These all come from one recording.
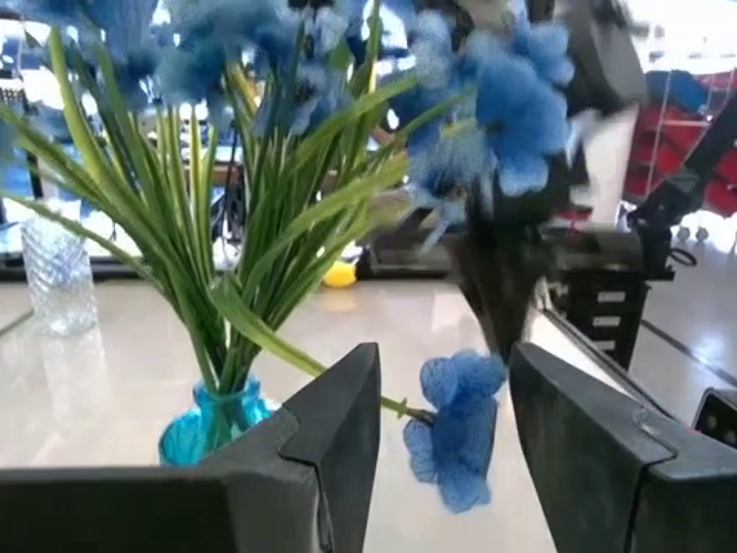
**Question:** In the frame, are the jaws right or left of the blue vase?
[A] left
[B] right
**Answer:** [B]

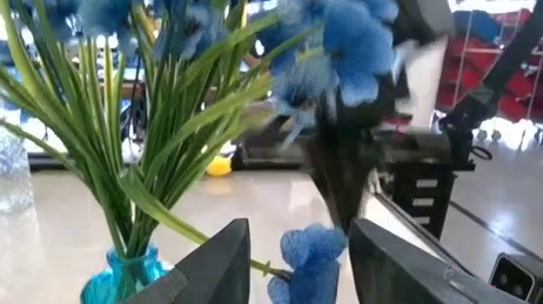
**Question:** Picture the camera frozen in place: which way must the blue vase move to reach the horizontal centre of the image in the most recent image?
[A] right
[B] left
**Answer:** [A]

